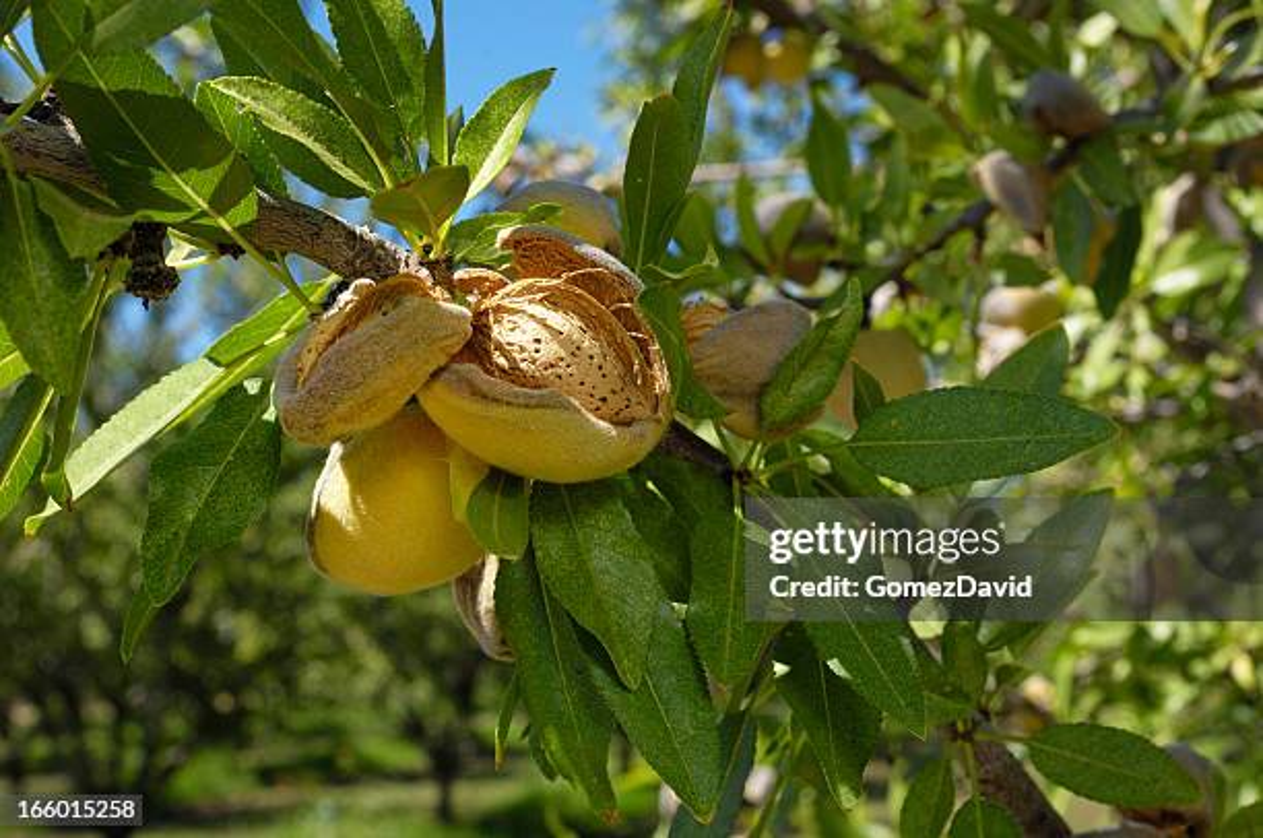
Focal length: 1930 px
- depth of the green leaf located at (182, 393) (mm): 348
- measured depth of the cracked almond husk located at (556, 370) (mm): 315
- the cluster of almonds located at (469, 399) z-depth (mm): 305
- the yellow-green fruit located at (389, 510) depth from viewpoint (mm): 325
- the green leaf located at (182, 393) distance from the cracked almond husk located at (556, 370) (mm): 76
